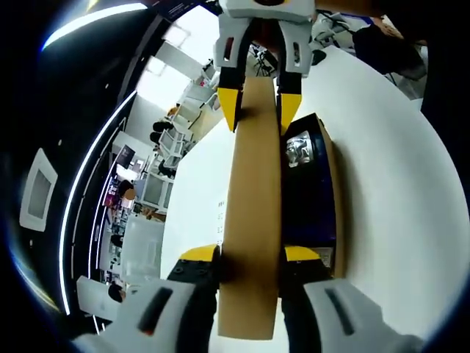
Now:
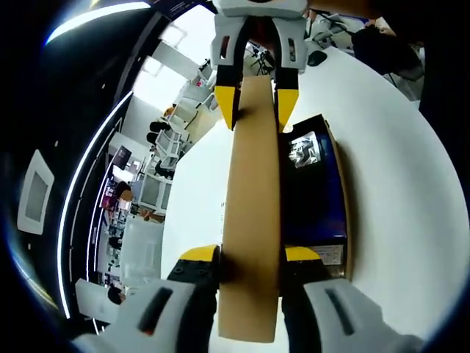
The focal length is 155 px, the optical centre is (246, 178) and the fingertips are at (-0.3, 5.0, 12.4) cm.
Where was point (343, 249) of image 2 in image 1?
[332, 252]
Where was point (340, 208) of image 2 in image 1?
[331, 208]
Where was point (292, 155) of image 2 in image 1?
[286, 155]
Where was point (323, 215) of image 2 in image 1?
[315, 216]
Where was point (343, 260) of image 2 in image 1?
[332, 263]
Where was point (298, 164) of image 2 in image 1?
[292, 163]
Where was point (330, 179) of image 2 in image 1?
[323, 179]
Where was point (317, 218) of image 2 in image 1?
[308, 219]
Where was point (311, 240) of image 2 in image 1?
[303, 241]
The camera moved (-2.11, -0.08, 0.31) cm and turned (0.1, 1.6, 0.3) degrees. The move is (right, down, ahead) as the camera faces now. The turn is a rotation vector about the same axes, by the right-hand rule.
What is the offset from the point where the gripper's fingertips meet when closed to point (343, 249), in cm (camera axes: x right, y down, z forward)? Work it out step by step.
In image 1: (332, 252)
Lens distortion: too large to triangulate
Depth by eye ≈ 16.4 cm
Right of the camera ≈ 13.1 cm
Down from the camera ≈ 9.7 cm
Offset = (right, down, depth) - fingertips = (13.1, 9.7, 16.4) - (-0.3, 5.0, 12.4) = (13.4, 4.7, 4.0) cm
Between the fingers? no
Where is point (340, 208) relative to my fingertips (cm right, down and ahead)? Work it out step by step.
In image 1: (331, 208)
Lens distortion: too large to triangulate
Depth by eye ≈ 19.5 cm
Right of the camera ≈ 13.8 cm
Down from the camera ≈ 4.4 cm
Offset = (right, down, depth) - fingertips = (13.8, 4.4, 19.5) - (-0.3, 5.0, 12.4) = (14.1, -0.6, 7.1) cm
Between the fingers? no
